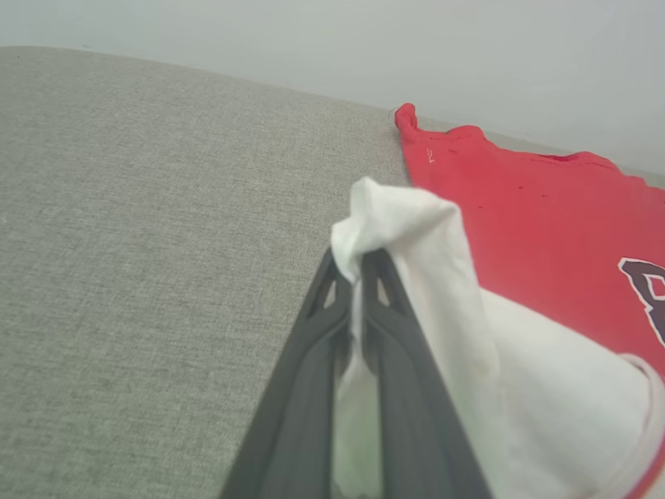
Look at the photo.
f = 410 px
Report the depth value at the pinched white cloth at (413,271). In cm, please.
Answer: 9.2 cm.
Where along the depth axis is the white wall at (340,6), counting from the camera? In cm, please.
Answer: 48.2 cm.
Under 10 cm from the camera, the spot at pixel (2,236)? Yes or no?
Answer: No.
For this image, determine the depth of the spot at pixel (174,318). In cm, please.
Answer: 17.7 cm.
Camera-wise, the spot at pixel (130,105) or the spot at pixel (138,351), which is closer?
Answer: The spot at pixel (138,351).
Is the camera closer to the spot at pixel (523,207) than to the spot at pixel (341,284)? Yes or no?
Answer: No.
How far away from the viewer does the spot at pixel (115,340) sit? In cm, please.
Answer: 16.8 cm.
The white wall at (340,6) and the pinched white cloth at (413,271): distance? In cm, please.
Answer: 49.7 cm.
